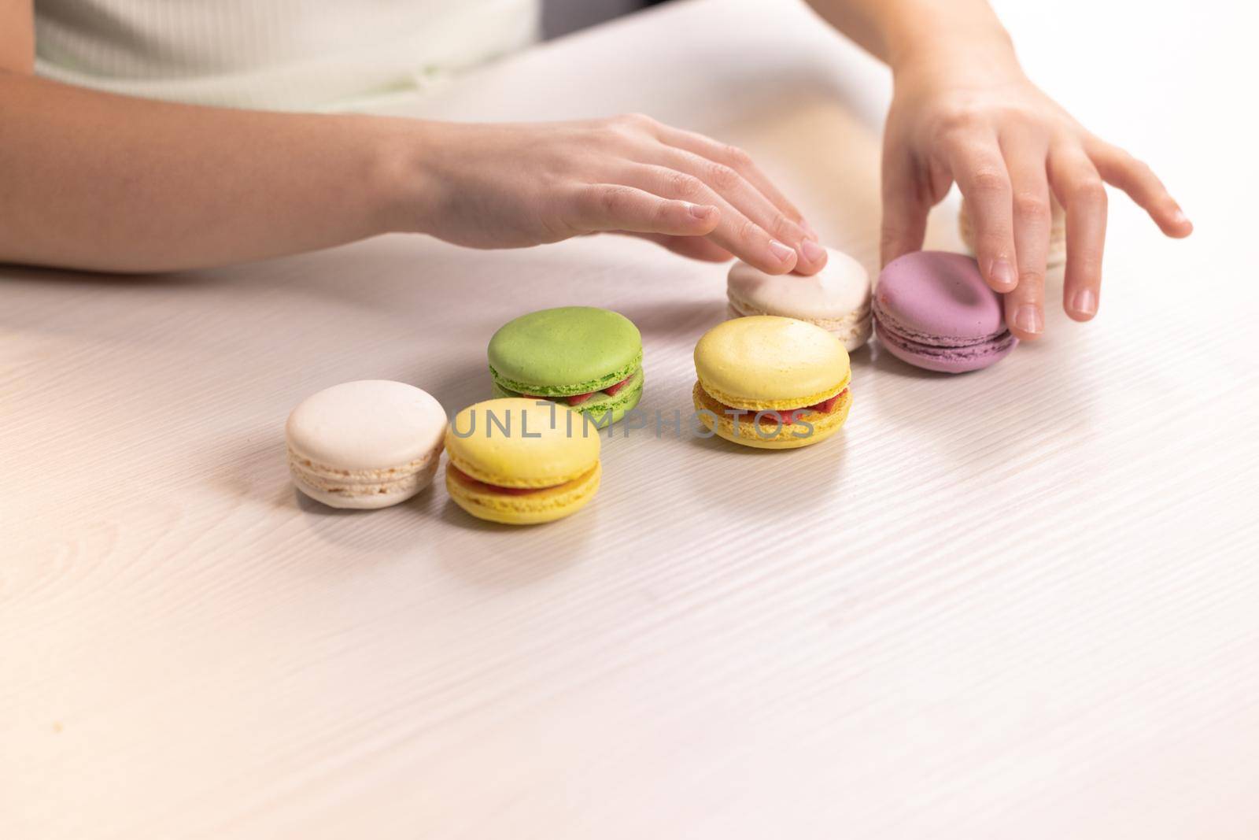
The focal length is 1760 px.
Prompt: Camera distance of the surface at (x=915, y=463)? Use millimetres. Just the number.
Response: 498

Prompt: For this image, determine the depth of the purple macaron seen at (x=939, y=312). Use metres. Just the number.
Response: 0.527

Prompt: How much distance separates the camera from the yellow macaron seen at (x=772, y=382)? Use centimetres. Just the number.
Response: 49.9

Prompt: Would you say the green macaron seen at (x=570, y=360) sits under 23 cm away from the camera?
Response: no

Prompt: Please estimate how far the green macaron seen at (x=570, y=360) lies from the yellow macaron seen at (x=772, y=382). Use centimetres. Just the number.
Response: 5.9

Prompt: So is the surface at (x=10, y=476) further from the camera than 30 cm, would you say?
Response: yes

